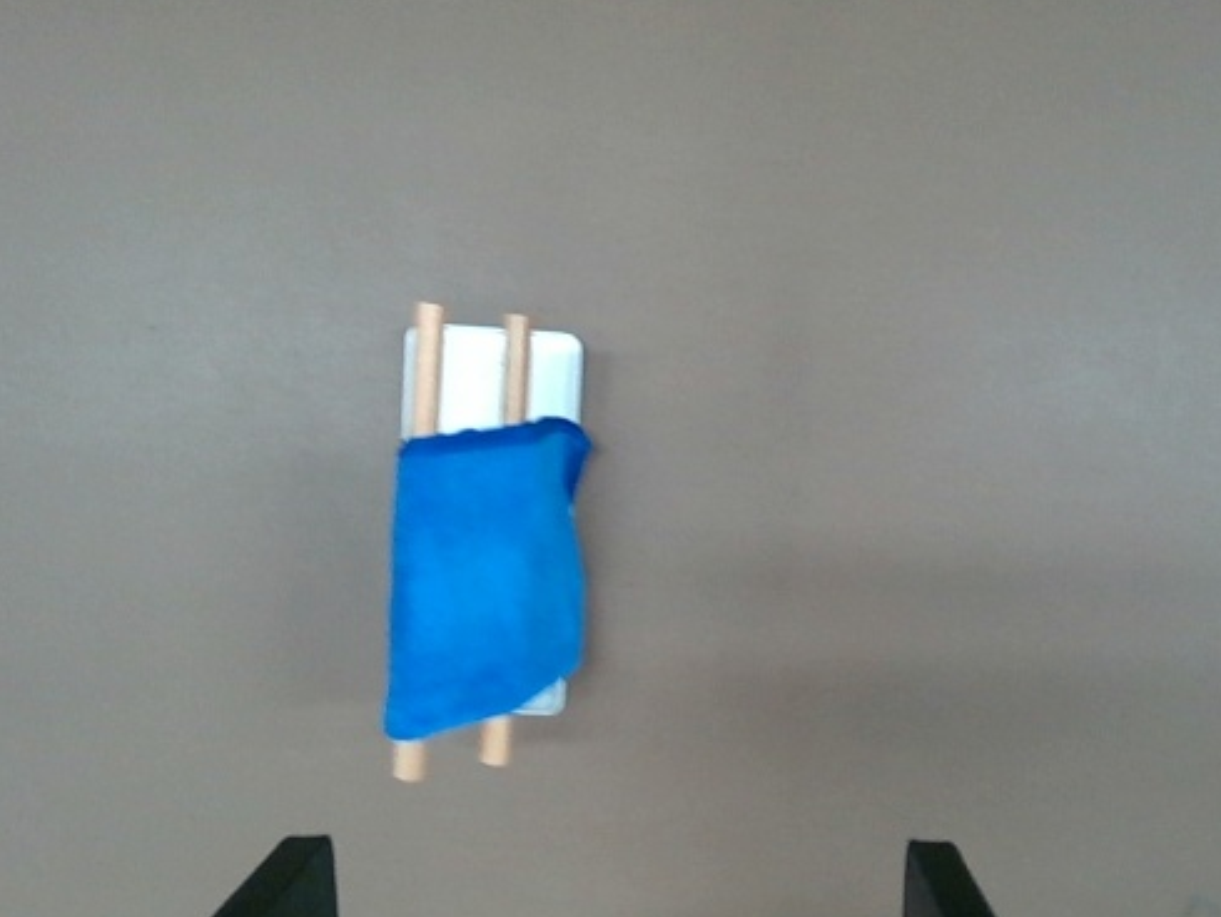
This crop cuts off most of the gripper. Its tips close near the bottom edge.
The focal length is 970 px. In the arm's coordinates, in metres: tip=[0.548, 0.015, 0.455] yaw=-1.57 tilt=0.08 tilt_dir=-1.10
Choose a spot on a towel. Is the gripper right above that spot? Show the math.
Towel: at (487, 576)
Spot straight below the gripper: (614, 596)
Gap right in the image ≈ -0.065 m
Gap up in the image ≈ 0.025 m
Image right, in the arm's axes = (cos(yaw), sin(yaw)) = (cos(-1.57), sin(-1.57)) = (0.001, -1.000)
Image up, in the arm's axes = (-sin(yaw), cos(yaw)) = (1.000, 0.001)
Move = gap right × image right + gap up × image up = -0.065 × (0.001, -1.000) + 0.025 × (1.000, 0.001) = (0.025, 0.065) m
Target = tip + move = (0.548, 0.015) + (0.025, 0.065) = (0.573, 0.080) m
Distance to move = √(0.025² + 0.065²) = 0.070 m
Lined up (within 0.02 m)? 0.070 ≥ 0.02, so no
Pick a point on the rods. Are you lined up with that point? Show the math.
Rods: at (429, 357)
Spot straight below the gripper: (614, 596)
Gap right in the image ≈ -0.086 m
Gap up in the image ≈ 0.134 m
Image right, in the arm's axes = (cos(yaw), sin(yaw)) = (cos(-1.57), sin(-1.57)) = (0.001, -1.000)
Image up, in the arm's axes = (-sin(yaw), cos(yaw)) = (1.000, 0.001)
Move = gap right × image right + gap up × image up = -0.086 × (0.001, -1.000) + 0.134 × (1.000, 0.001) = (0.134, 0.086) m
Target = tip + move = (0.548, 0.015) + (0.134, 0.086) = (0.682, 0.101) m
Distance to move = √(0.134² + 0.086²) = 0.159 m
Lined up (within 0.02 m)? 0.159 ≥ 0.02, so no
